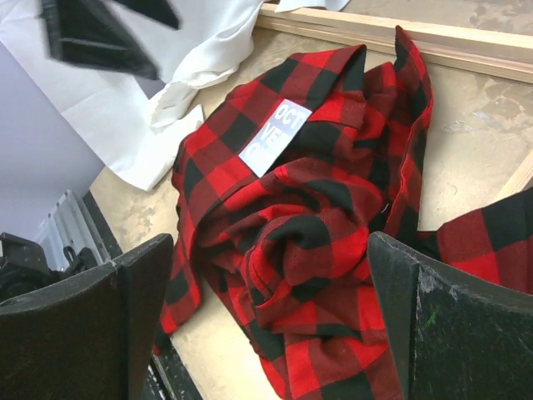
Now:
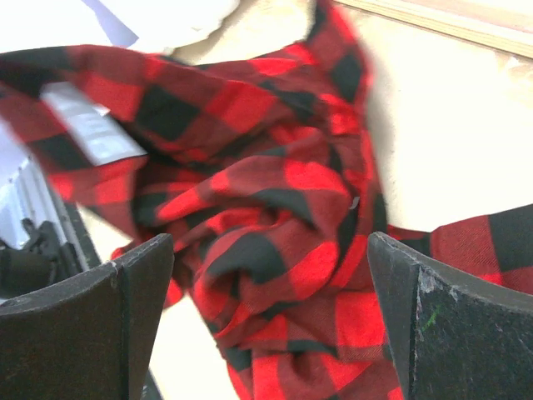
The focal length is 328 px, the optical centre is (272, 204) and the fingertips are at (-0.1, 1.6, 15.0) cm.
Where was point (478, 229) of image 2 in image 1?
[474, 219]
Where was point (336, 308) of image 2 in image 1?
[358, 298]
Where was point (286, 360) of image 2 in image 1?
[315, 344]
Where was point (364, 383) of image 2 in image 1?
[387, 360]
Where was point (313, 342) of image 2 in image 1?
[340, 326]
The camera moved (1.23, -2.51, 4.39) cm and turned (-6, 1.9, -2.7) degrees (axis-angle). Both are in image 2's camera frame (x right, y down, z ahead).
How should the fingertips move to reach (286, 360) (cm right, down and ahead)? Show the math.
Same point in image 1: (315, 344)
Lens distortion: small
Corrected for the turn = (315, 344) rotated by (6, -1.9, 2.7) degrees = (297, 306)
Parallax in y = 306 - 360 = -54 px
Pixels from centre = 306 - 204 = 102 px
Depth = (focal length · move down - pixels from centre · move ahead) / parallax = (328 · (-2.51) - 102 · 4.39) / (-54) = (-823.28 - 447.78) / (-54) = -1271.06 / (-54) = 23.5 cm
Right of the camera = (x - centre x) · depth / focal length = (286 - 272) · 23.5 / 328 = 1.0 cm
Down from the camera = (y - centre y) · depth / focal length = (360 - 204) · 23.5 / 328 = 11.2 cm
Offset = (right, down, depth) - fingertips = (1.0, 11.2, 23.5) - (-0.1, 1.6, 15.0) = (1.1, 9.6, 8.5) cm
Would the fingertips close on that exact spot? no
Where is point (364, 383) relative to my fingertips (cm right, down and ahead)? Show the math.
Same point in image 1: (387, 360)
Lens distortion: small
Corrected for the turn = (387, 360) rotated by (6, -1.9, 2.7) degrees = (364, 323)
Parallax in y = 323 - 383 = -60 px
Pixels from centre = 323 - 204 = 119 px
Depth = (focal length · move down - pixels from centre · move ahead) / parallax = (328 · (-2.51) - 119 · 4.39) / (-60) = (-823.28 - 522.41) / (-60) = -1345.69 / (-60) = 22.4 cm
Right of the camera ≈ 6.4 cm
Down from the camera ≈ 12.4 cm
Offset = (right, down, depth) - fingertips = (6.4, 12.4, 22.4) - (-0.1, 1.6, 15.0) = (6.5, 10.8, 7.4) cm
Would the fingertips close on that exact spot? no
